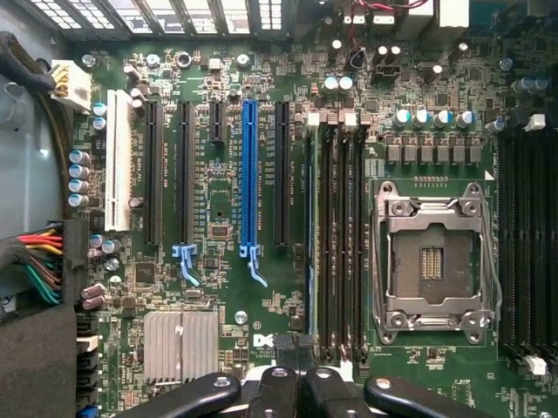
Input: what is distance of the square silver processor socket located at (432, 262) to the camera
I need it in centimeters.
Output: About 22.0 centimeters.
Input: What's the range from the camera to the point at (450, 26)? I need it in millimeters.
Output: About 195 millimeters.
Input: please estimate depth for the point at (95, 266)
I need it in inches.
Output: About 8.7 inches.
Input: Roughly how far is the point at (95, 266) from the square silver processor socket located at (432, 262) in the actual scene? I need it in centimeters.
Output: About 21.7 centimeters.
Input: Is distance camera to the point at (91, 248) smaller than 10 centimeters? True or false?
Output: False.
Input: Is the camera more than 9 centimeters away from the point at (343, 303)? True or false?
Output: True.
